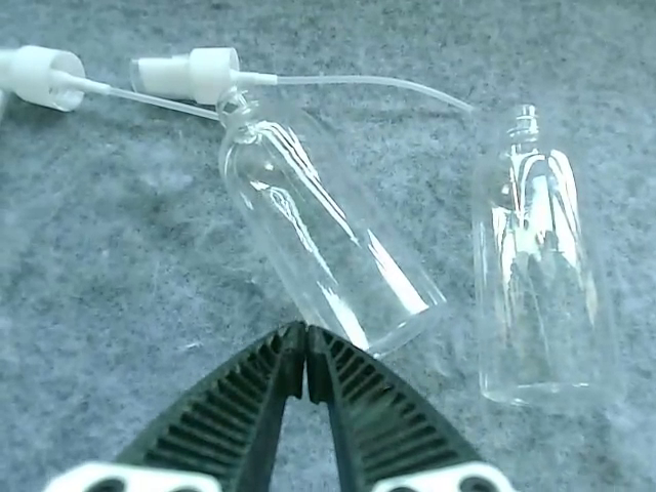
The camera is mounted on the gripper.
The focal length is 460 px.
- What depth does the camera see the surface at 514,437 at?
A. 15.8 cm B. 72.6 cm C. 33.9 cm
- A. 15.8 cm
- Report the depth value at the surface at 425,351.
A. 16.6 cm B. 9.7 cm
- A. 16.6 cm
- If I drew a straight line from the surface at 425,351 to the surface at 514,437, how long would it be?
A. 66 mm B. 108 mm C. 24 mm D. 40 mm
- D. 40 mm
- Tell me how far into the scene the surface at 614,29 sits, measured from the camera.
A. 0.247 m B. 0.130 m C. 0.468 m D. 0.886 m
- A. 0.247 m
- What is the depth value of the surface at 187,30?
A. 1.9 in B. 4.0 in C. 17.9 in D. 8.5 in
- D. 8.5 in
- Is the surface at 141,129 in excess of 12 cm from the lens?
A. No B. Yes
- B. Yes
